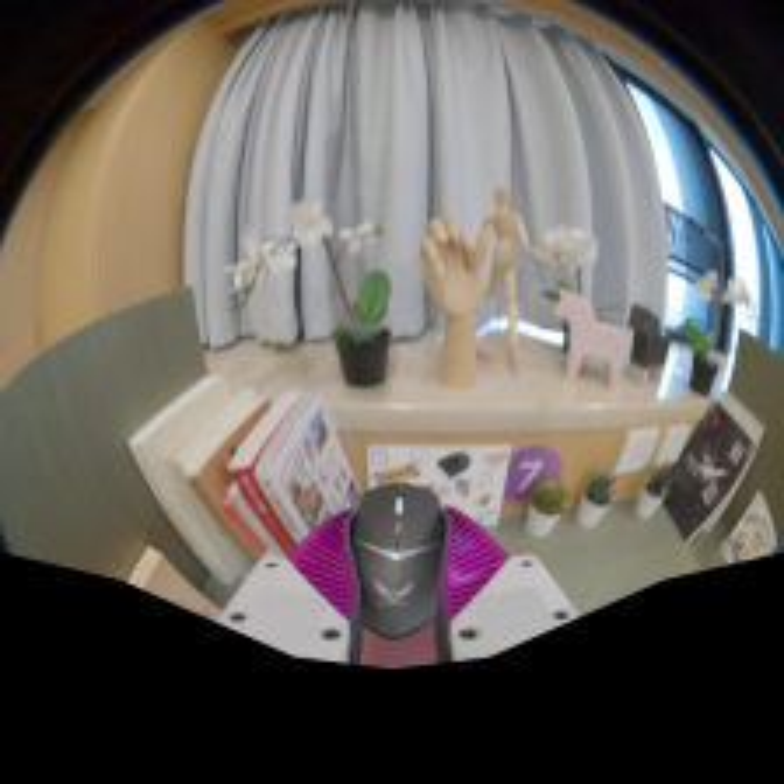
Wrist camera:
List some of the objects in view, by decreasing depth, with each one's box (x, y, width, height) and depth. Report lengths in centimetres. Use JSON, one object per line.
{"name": "purple round sign", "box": [504, 448, 60, 52], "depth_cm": 44.3}
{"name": "wooden mannequin figure", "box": [483, 186, 73, 171], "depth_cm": 44.1}
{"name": "white orchid plant", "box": [542, 224, 56, 77], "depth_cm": 43.2}
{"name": "pink horse figurine", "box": [556, 290, 74, 98], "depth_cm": 43.0}
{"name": "small potted plant", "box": [294, 203, 98, 182], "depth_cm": 42.7}
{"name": "small potted plant", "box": [578, 472, 38, 56], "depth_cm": 40.7}
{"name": "small potted plant", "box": [525, 480, 42, 59], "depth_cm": 40.7}
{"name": "wooden hand model", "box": [420, 217, 70, 171], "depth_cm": 38.5}
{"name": "white orchid plant", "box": [228, 200, 164, 143], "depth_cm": 31.8}
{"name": "white book", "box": [130, 374, 118, 210], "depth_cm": 28.2}

